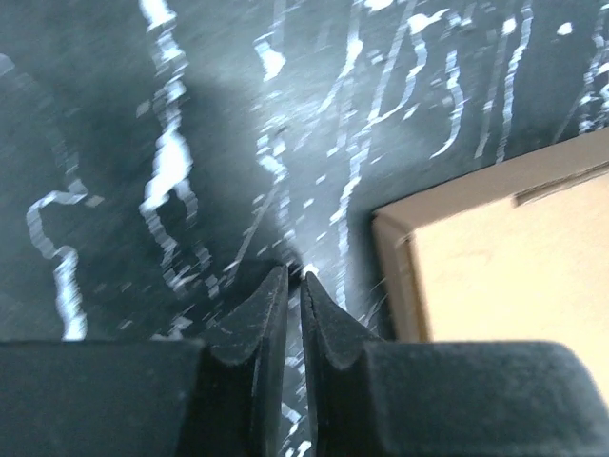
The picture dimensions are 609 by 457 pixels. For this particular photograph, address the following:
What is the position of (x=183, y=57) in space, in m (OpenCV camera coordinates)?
(-0.039, -0.059, 0.125)

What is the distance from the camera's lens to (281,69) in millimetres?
133

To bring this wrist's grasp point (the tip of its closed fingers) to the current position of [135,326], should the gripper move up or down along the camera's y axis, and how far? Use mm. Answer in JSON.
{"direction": "down", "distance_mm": 18}

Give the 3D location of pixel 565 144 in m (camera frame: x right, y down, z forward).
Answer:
(0.118, -0.038, 0.162)

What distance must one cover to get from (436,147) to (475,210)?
0.112ft

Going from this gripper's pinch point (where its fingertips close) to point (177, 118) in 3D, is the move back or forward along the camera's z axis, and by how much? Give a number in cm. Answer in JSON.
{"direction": "back", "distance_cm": 2.0}

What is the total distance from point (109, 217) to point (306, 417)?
0.408 ft

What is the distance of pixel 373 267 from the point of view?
6.36 inches

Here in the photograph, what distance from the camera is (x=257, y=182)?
14.1cm

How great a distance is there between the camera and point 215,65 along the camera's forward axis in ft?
0.420

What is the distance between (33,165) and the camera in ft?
0.406

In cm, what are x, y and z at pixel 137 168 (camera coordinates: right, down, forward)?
(-5.6, -2.2, 13.1)

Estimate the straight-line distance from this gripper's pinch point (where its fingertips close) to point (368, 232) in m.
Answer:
0.037

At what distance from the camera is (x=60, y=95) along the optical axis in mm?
120

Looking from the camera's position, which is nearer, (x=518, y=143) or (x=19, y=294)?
(x=19, y=294)

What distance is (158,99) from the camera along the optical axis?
0.127 metres

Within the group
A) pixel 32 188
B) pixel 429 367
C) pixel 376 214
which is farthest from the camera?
pixel 376 214

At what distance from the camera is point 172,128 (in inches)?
5.13

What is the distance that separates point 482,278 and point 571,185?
0.158 feet

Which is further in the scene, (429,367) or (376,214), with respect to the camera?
(376,214)

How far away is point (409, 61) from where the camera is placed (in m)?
0.142

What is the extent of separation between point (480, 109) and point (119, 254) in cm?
15.4

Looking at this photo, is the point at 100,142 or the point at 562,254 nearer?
the point at 100,142

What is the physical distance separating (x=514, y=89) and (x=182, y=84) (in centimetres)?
13.3

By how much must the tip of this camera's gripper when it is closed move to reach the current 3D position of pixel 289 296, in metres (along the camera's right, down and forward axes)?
(-0.001, 0.009, 0.007)

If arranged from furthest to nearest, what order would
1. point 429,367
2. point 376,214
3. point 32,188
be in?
1. point 376,214
2. point 32,188
3. point 429,367

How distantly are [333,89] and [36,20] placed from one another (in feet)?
0.322
